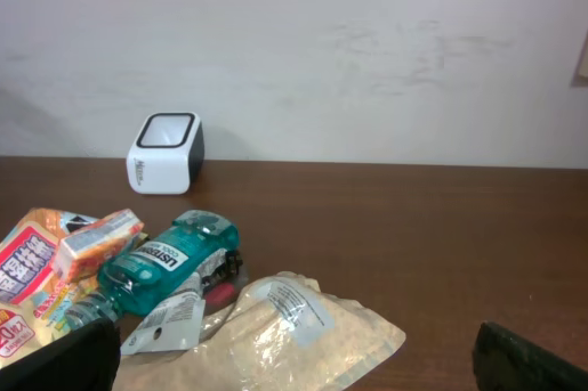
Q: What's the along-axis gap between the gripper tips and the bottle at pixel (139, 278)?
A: Approximately 19.3 cm.
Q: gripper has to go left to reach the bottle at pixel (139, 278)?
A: Yep.
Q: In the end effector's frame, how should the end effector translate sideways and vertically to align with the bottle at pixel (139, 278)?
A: Left 13.6 cm, down 12.2 cm.
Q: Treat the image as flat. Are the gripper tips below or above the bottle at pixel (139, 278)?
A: Below.
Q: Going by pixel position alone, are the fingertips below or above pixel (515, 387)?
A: Above.
